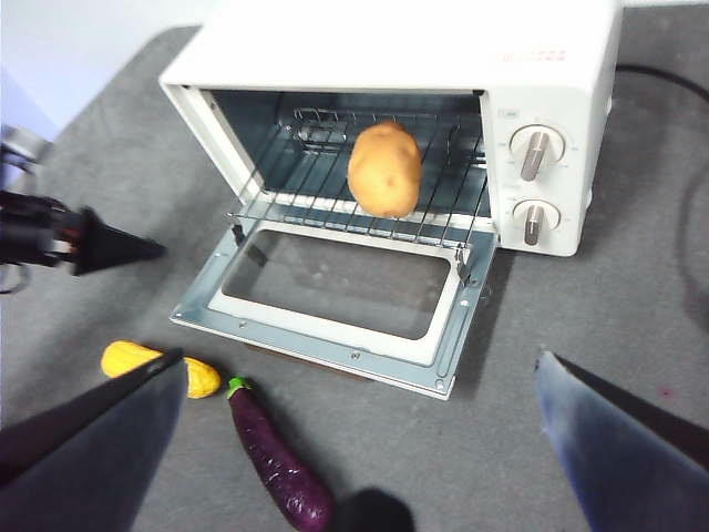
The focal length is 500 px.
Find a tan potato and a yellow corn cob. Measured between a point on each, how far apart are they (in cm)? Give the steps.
Tan potato: at (384, 160), depth: about 40.7 cm
Yellow corn cob: at (124, 355), depth: about 49.4 cm
Gap in the image plane: about 30.7 cm
Depth gap = 49.4 - 40.7 = 8.7 cm
Total distance = sqrt(gap in the image plane^2 + depth gap^2) = sqrt(30.7^2 + 8.7^2) = 31.9 cm
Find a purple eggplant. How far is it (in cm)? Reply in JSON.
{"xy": [304, 499], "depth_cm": 36.9}
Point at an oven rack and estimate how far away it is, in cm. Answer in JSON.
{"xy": [306, 150], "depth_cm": 61.7}
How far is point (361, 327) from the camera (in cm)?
48.7
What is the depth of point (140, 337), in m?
0.55
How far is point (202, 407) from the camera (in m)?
0.48
